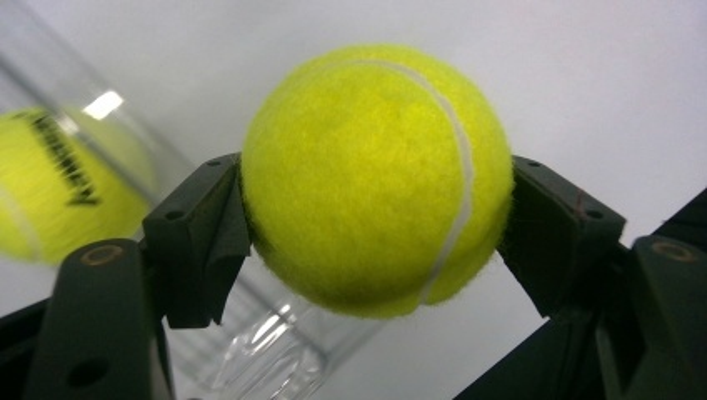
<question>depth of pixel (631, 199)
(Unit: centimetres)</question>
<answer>Depth: 23.1 centimetres.</answer>
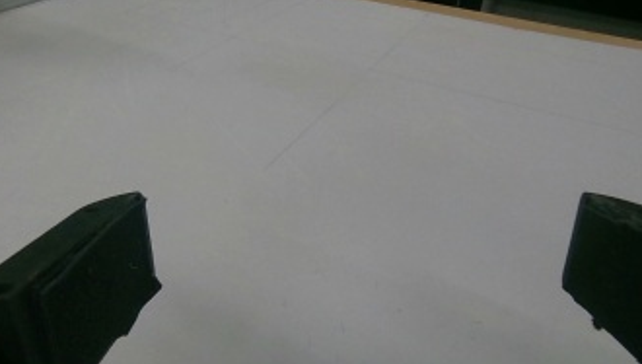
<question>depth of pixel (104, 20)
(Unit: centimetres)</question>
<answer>Depth: 36.5 centimetres.</answer>
